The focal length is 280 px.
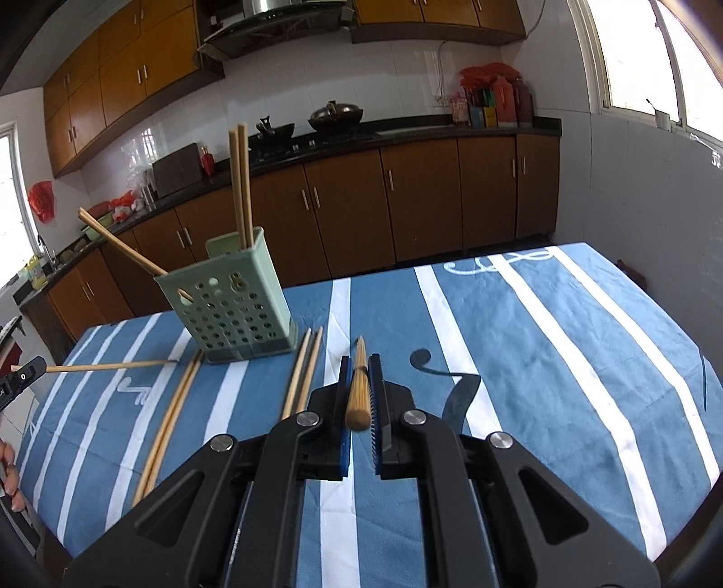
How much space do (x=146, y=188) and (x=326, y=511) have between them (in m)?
2.244

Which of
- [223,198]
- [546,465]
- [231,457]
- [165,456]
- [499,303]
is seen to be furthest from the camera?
[223,198]

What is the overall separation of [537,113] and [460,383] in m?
1.936

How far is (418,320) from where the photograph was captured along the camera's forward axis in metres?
0.333

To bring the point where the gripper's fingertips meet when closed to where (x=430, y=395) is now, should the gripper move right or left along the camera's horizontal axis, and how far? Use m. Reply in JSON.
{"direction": "right", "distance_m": 0.063}

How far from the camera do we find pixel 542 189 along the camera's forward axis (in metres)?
1.350

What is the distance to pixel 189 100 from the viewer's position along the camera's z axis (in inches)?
50.84

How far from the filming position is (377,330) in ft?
1.087

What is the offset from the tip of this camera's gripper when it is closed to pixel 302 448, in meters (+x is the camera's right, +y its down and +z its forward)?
(-0.018, 0.007, -0.059)

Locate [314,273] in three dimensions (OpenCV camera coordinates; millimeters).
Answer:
(-258, -114, 1532)

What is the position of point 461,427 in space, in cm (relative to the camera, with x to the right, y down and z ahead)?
(8.5, 11.3, 20.7)

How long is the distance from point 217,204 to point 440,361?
136.0cm

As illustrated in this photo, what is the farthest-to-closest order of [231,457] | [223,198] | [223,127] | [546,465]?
[223,127] > [223,198] > [546,465] > [231,457]

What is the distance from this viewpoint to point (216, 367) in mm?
315

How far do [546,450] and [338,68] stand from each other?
198.1 cm

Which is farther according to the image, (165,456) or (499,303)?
(499,303)

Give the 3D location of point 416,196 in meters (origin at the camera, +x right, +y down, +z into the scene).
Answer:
(0.280, -0.498, 1.345)

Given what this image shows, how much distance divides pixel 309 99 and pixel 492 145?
1.146 meters

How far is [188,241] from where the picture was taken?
51.51 inches

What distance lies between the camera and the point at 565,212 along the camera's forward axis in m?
1.363

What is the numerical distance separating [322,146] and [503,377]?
1.324 metres

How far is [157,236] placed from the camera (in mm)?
1258

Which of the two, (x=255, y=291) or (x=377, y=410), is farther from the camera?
(x=255, y=291)

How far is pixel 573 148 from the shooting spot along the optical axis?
1.092 m

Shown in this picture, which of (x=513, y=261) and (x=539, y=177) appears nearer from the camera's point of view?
(x=513, y=261)

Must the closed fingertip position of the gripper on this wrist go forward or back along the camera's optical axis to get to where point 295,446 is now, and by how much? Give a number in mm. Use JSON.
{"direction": "back", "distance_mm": 63}

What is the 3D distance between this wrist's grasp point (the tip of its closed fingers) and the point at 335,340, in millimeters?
202
